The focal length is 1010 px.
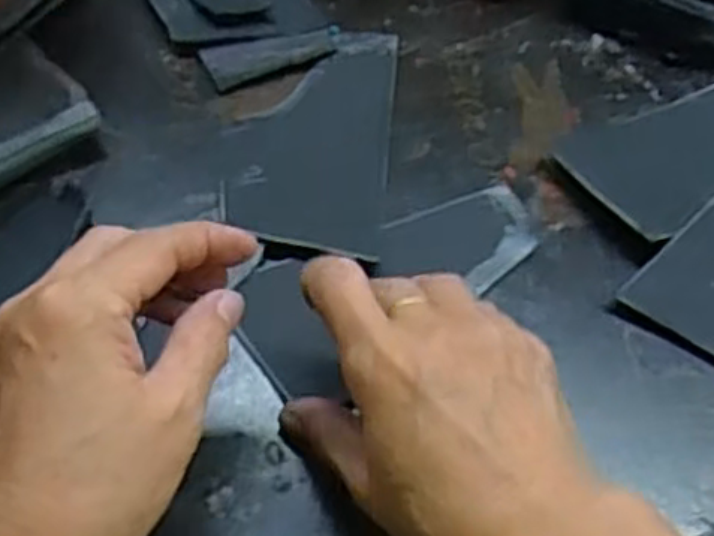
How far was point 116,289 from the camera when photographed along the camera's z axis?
307 millimetres

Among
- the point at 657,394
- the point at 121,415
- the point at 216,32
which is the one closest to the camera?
the point at 121,415

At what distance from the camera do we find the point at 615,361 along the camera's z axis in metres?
0.434

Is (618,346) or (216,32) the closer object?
(618,346)

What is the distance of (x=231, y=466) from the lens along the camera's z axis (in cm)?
39.7

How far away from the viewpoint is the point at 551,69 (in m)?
0.533

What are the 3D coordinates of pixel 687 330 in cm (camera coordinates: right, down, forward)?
(14.3, 2.7, 44.2)

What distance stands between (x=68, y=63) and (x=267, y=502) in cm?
26.0

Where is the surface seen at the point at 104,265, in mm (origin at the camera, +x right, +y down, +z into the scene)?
(-79, -1, 311)

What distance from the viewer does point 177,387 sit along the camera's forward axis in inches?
12.18

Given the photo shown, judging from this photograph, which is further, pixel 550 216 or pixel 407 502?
pixel 550 216

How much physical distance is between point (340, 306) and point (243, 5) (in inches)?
9.63

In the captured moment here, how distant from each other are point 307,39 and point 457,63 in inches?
3.13

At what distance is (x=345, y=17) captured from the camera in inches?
21.78

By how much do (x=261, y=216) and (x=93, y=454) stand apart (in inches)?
7.74

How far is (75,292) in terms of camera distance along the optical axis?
302 mm

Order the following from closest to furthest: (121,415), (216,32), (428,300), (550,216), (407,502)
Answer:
1. (121,415)
2. (407,502)
3. (428,300)
4. (550,216)
5. (216,32)

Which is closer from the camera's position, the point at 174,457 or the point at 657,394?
the point at 174,457

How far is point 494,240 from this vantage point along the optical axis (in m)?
0.462

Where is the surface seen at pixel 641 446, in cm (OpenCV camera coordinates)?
(11.5, 7.2, 41.3)

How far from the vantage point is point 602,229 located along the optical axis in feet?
1.540

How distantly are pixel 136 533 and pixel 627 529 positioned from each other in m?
0.149

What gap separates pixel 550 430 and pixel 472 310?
0.053 metres
